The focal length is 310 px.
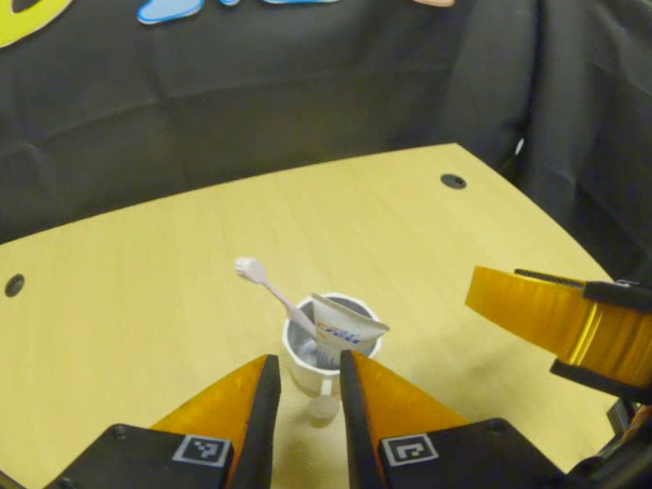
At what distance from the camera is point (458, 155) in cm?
56.2

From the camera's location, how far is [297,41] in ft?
1.428

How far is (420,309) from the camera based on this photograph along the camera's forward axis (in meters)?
0.317

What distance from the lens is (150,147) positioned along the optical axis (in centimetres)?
46.3

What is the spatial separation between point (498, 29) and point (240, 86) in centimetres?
54.4

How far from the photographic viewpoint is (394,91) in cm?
55.4

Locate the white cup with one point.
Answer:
(315, 358)

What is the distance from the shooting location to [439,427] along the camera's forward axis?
0.075 m

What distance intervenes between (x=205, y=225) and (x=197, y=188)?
7.73 inches

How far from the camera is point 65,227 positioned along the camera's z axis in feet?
1.248

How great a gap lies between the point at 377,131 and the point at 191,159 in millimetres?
393

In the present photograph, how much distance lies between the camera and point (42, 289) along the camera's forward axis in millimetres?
293

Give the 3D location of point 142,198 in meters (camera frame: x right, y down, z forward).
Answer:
(-0.357, -0.098, 0.515)

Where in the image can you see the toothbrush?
(259,276)

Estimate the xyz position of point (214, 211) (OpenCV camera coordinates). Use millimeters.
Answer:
(-160, -53, 418)

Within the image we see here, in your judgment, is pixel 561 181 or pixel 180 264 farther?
pixel 561 181

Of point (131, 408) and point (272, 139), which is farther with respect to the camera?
point (272, 139)

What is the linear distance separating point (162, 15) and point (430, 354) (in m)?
0.651

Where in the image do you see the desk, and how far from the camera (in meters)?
(149, 299), 0.309 meters

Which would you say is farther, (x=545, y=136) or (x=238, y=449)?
(x=545, y=136)
